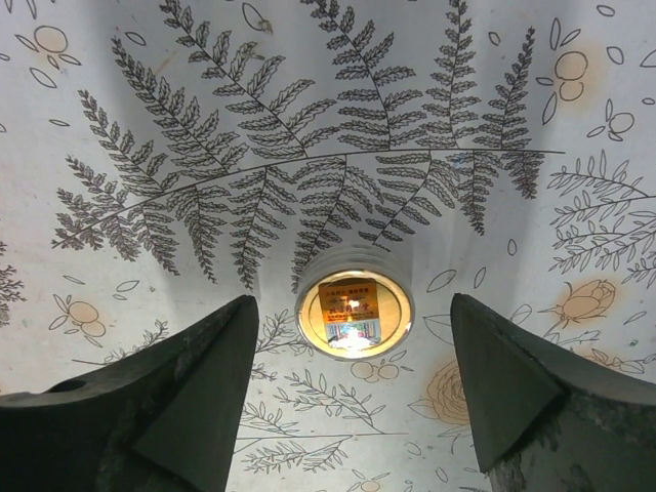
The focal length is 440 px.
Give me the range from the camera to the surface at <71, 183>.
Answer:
Somewhere near 14.1 centimetres.
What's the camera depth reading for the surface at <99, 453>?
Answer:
Roughly 6.3 centimetres from the viewpoint.
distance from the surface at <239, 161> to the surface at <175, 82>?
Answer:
Estimated: 2.7 centimetres.
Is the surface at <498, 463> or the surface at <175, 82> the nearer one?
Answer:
The surface at <498, 463> is the nearer one.
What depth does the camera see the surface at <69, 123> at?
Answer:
Depth: 13.2 centimetres.
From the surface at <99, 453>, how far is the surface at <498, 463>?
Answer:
Looks like 8.5 centimetres.
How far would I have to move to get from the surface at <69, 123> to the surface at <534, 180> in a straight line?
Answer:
Approximately 13.9 centimetres.
